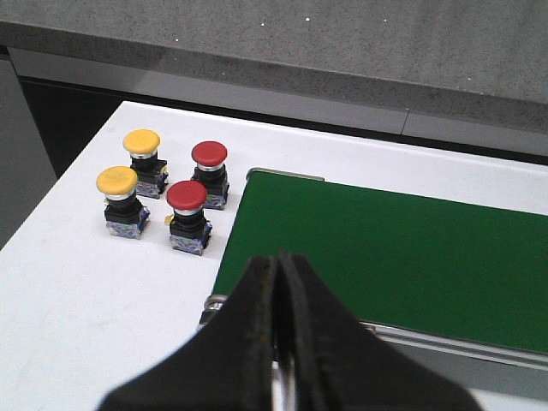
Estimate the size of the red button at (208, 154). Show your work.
Real size ≈ 3.7 cm
Edge pixels: (192, 154), (227, 154)
Size in pixels = 227 - 192 = 35 px
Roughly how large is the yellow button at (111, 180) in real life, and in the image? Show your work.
Real size ≈ 3.7 cm
Edge pixels: (97, 180), (137, 180)
Size in pixels = 137 - 97 = 40 px
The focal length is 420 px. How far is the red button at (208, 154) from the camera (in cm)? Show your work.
Distance from the camera = focal length · real size / size in pixels = 420 · 3.7 / 35 = 44.4 cm
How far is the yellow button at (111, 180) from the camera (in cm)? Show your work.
Distance from the camera = focal length · real size / size in pixels = 420 · 3.7 / 40 = 38.9 cm
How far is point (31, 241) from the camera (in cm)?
44.2
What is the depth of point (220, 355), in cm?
6.6
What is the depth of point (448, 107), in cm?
55.0
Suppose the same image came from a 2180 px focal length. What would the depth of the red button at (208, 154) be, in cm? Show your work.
Distance from the camera = focal length · real size / size in pixels = 2180 · 3.7 / 35 = 230.5 cm
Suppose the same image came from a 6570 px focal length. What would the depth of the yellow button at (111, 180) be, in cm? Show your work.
Distance from the camera = focal length · real size / size in pixels = 6570 · 3.7 / 40 = 607.7 cm
